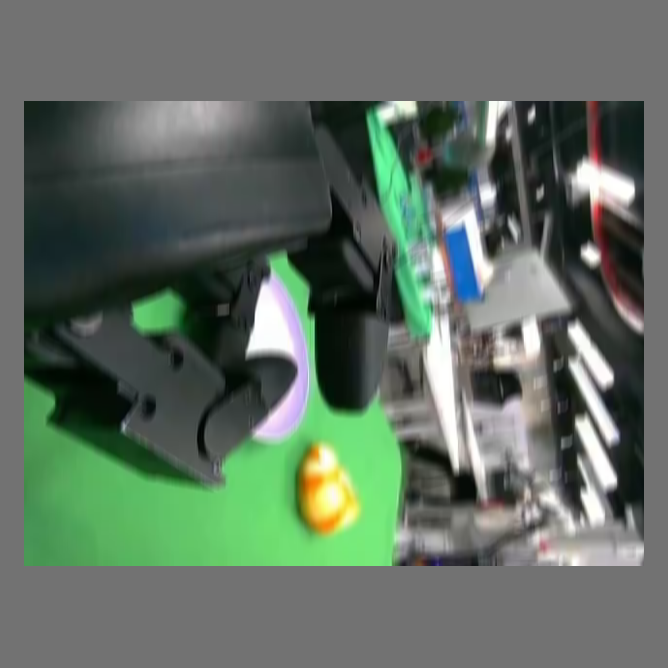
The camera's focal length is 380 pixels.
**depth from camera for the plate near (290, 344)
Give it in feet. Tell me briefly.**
Around 1.6 ft.

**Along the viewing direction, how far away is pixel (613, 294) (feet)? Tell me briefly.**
14.2 ft, roughly.

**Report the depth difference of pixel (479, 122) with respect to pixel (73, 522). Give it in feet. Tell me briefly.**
That's about 3.7 ft.

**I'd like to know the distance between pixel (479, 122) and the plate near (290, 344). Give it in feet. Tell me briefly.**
They're about 4.2 ft apart.

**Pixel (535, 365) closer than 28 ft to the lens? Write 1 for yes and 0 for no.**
1

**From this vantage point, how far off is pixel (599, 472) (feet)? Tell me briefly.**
Its depth is about 11.6 ft.

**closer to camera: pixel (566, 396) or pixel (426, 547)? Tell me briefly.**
The nearer one is pixel (426, 547).

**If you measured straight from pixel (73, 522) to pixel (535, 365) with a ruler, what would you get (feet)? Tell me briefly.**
It comes to 15.5 ft.

